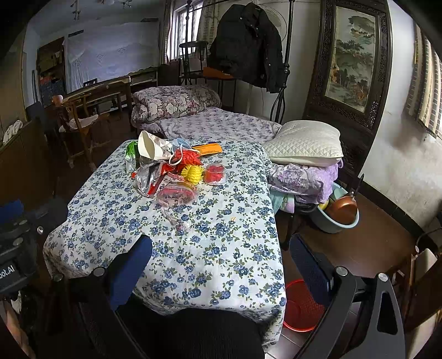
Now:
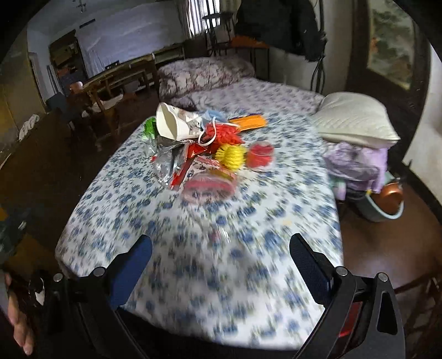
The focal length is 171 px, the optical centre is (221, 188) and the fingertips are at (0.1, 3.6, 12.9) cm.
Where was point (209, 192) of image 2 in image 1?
[176, 198]
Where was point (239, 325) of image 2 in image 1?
[201, 288]
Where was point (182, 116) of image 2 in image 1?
[157, 142]
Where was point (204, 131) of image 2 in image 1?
[174, 155]
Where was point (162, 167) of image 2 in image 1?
[141, 180]
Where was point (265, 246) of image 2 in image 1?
[217, 233]
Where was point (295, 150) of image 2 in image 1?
[243, 170]
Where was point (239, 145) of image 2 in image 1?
[199, 165]
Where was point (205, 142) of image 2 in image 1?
[174, 162]
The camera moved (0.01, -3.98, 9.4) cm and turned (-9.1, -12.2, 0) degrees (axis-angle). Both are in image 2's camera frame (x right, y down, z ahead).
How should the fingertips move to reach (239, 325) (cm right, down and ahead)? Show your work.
Match in image 1: (201, 288)
Lens distortion: too large to triangulate
Estimated depth ≈ 13.9 cm
Right of the camera ≈ 1.9 cm
Down from the camera ≈ 14.8 cm
Offset = (right, down, depth) − fingertips = (1.9, 14.8, 13.9) − (0.1, 3.6, 12.9) = (1.8, 11.2, 1.0) cm
Between the fingers? no
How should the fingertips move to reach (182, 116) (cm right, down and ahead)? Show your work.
Match in image 1: (157, 142)
Lens distortion: too large to triangulate
Estimated depth ≈ 29.6 cm
Right of the camera ≈ -7.4 cm
Down from the camera ≈ -13.7 cm
Offset = (right, down, depth) − fingertips = (-7.4, -13.7, 29.6) − (0.1, 3.6, 12.9) = (-7.5, -17.3, 16.7) cm
Between the fingers? no
